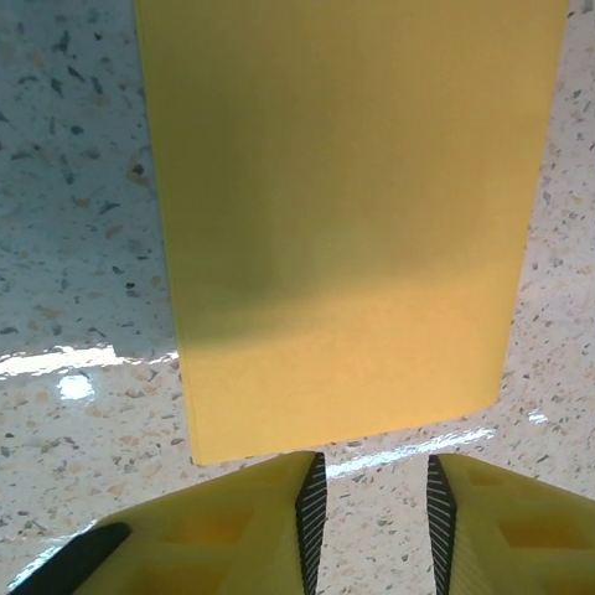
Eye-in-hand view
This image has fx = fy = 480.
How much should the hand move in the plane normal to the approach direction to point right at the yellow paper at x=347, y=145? 0.007 m left, then 0.054 m up
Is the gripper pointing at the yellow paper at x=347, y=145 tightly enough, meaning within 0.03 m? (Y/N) N
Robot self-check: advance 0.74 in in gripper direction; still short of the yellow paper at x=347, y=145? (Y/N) Y
